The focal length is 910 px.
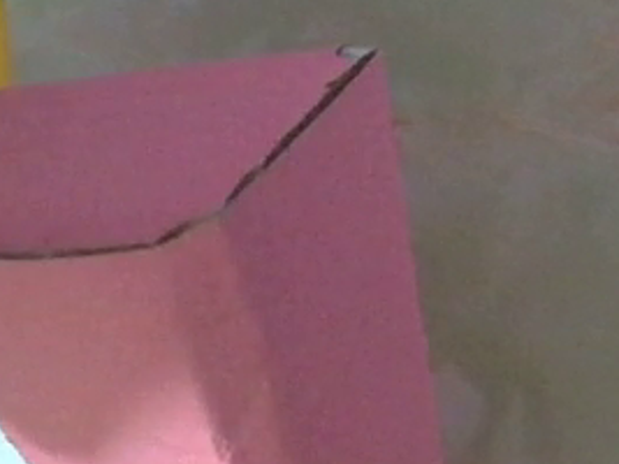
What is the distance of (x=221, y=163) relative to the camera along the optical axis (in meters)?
0.06

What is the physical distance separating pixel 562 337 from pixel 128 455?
10.9 cm

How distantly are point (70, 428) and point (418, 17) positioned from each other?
0.15 meters

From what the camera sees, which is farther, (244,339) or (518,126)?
(518,126)

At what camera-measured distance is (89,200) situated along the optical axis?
0.06m

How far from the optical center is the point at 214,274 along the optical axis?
5.8 centimetres

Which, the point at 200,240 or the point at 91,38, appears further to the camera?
the point at 91,38

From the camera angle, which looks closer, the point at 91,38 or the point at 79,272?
the point at 79,272

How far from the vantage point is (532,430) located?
155 millimetres

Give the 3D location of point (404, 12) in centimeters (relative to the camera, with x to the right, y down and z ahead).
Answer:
(2.0, -4.6, 19.9)

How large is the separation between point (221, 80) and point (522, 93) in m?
0.12

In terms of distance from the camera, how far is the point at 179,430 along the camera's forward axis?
0.209ft

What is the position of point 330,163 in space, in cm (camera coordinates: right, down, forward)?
(0.2, -0.5, 7.1)

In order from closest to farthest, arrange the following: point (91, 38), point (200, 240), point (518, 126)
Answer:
point (200, 240), point (518, 126), point (91, 38)

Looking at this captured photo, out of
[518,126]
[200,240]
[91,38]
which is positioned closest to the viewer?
[200,240]

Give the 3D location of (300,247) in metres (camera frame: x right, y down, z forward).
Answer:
(-0.001, 0.001, 0.067)

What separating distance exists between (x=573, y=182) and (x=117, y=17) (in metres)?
0.12

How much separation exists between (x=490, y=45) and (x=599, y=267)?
0.175 ft

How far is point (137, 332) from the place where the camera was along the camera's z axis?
6.0 centimetres

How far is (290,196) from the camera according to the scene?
0.215 ft

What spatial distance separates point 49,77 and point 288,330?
0.18m

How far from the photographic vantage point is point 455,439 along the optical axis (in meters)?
0.16

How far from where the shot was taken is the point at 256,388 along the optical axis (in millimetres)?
63
